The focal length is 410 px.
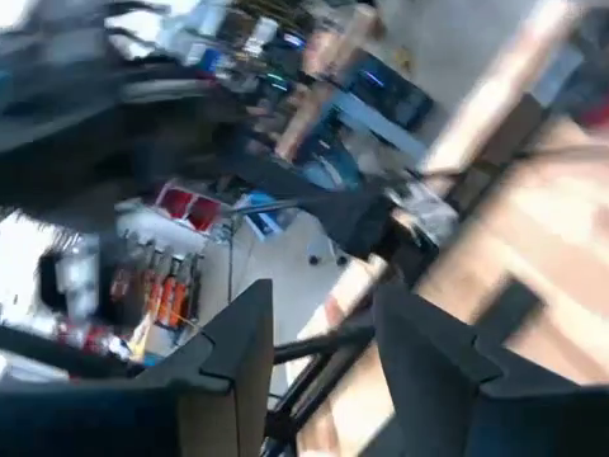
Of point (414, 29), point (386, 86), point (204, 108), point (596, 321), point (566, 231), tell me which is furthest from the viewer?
point (414, 29)

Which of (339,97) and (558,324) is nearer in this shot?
(558,324)

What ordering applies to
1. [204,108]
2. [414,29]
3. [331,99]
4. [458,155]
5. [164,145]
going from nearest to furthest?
[164,145] < [204,108] < [458,155] < [331,99] < [414,29]

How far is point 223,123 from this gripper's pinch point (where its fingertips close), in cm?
23.5

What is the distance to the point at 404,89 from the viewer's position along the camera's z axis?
2.338 metres

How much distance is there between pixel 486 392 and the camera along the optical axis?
60mm

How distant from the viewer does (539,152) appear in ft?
1.569

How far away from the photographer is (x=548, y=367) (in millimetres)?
369

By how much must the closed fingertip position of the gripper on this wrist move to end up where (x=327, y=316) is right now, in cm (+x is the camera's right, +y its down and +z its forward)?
(3.4, 14.1, 63.4)

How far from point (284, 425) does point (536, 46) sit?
0.674 meters

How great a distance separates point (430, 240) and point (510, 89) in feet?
0.749

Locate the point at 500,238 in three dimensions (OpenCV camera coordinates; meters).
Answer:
(0.226, 0.011, 0.477)

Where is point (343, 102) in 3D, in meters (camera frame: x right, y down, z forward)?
(0.189, -0.621, 2.012)

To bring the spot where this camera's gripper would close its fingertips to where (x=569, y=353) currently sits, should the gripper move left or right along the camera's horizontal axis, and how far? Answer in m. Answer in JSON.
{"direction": "right", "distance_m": 0.222}

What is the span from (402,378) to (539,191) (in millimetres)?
443

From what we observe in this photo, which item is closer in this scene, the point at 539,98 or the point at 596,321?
the point at 596,321

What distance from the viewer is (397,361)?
3.65 inches

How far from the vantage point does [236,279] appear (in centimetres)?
416.3

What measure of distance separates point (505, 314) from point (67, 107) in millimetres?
424

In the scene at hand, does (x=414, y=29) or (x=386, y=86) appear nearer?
(x=386, y=86)

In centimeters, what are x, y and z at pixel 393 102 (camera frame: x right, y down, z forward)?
(50.9, -72.2, 234.4)

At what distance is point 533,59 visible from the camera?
536mm

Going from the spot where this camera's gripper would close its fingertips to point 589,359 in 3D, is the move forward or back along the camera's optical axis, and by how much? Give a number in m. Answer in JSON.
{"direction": "forward", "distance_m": 0.233}

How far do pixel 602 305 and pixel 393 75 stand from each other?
2.217 m

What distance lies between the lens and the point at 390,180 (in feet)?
2.215

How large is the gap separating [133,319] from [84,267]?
0.149ft

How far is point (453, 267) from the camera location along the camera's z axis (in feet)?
1.721
